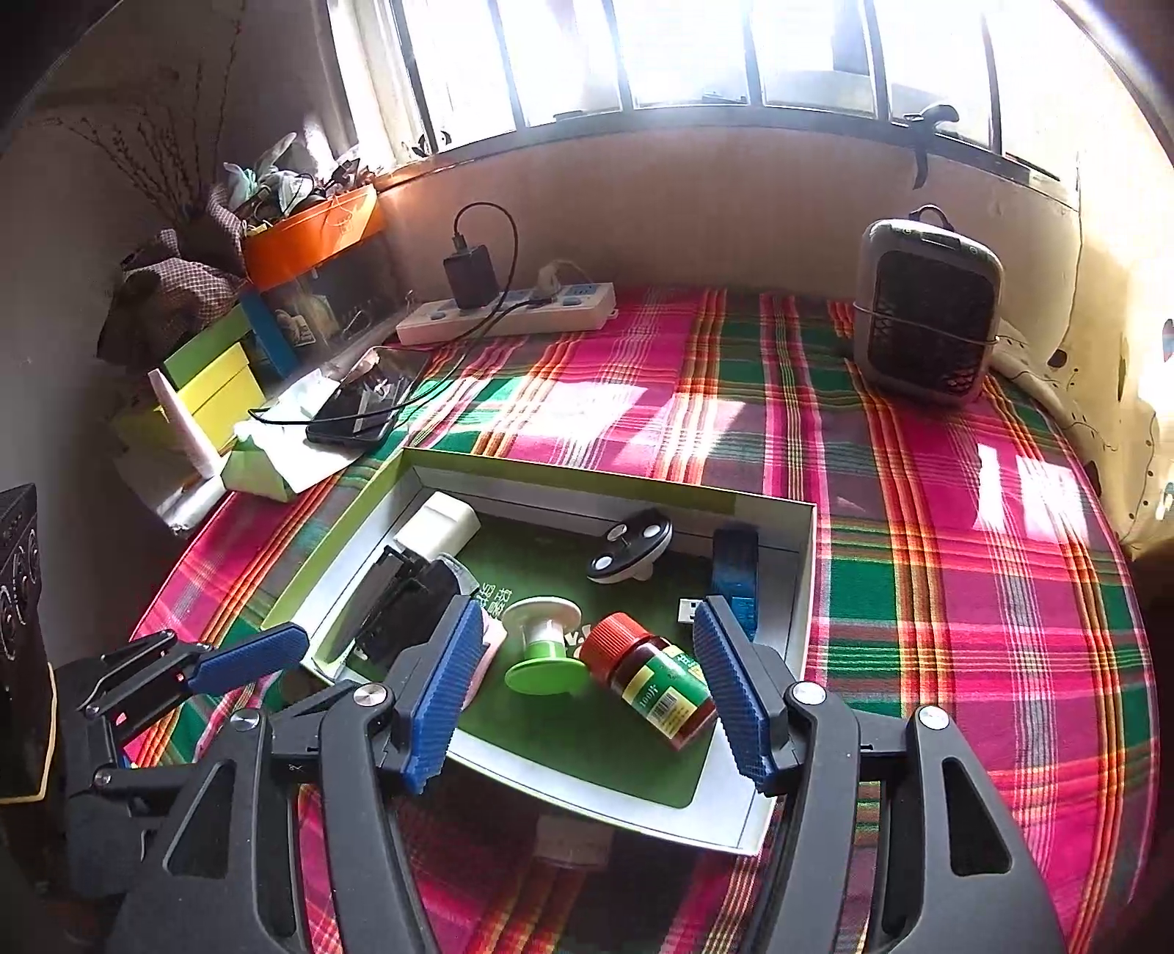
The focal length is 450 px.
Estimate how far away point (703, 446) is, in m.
0.28
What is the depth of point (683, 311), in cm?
43.3
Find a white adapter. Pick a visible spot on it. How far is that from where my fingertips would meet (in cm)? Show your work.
Where the fingertips would meet: at (587, 617), depth ~ 12.9 cm
White adapter: at (439, 529), depth ~ 23.4 cm
Forward = object depth - fingertip depth = 23.4 - 12.9 = 10.5 cm
Right of the fingertips ~ -7.9 cm
Down from the fingertips ~ -1.7 cm
Distance = sqrt(forward**2 + right**2 + down**2) = sqrt(10.5**2 + (-7.9)**2 + (-1.7)**2) = 13.2 cm
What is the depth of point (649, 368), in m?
0.36
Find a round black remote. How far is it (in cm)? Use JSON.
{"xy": [629, 547], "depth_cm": 20.4}
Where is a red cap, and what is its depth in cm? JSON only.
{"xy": [614, 645], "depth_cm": 16.2}
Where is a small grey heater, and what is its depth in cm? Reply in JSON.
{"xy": [927, 304], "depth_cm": 22.7}
